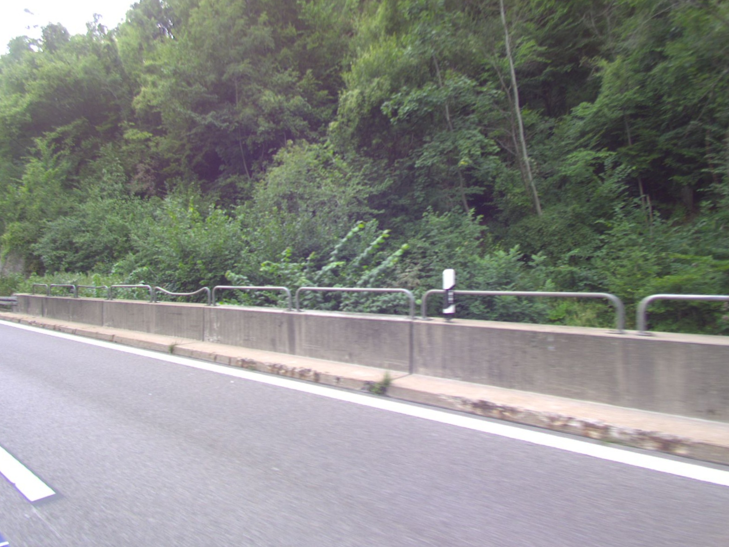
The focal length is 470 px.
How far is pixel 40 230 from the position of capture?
2242 centimetres

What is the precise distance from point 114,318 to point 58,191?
1741 centimetres

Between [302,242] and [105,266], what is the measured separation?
40.0 feet

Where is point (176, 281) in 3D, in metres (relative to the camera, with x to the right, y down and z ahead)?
(-6.79, 0.30, 16.36)

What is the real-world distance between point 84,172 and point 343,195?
20333 mm

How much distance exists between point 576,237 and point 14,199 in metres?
27.8

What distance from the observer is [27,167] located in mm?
27249

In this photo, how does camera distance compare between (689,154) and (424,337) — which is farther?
(689,154)

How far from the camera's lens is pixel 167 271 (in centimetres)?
1740

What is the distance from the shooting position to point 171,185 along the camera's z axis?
2548 cm

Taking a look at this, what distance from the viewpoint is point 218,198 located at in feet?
77.3

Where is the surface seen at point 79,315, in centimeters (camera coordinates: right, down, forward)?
(-851, 121, 1335)

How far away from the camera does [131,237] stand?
17.4 meters

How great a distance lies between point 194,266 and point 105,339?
4.89m

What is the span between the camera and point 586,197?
19295mm

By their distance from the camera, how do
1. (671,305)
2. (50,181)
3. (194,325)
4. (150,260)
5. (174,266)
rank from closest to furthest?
(194,325) < (671,305) < (174,266) < (150,260) < (50,181)

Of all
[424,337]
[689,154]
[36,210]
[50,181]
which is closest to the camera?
[424,337]

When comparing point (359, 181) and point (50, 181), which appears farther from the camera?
point (50, 181)

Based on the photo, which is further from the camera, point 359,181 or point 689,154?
point 689,154

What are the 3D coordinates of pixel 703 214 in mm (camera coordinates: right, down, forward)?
(13717, -2330, 20019)

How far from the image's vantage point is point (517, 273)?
524 inches

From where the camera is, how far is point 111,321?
39.2 feet

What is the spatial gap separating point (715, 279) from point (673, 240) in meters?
3.89
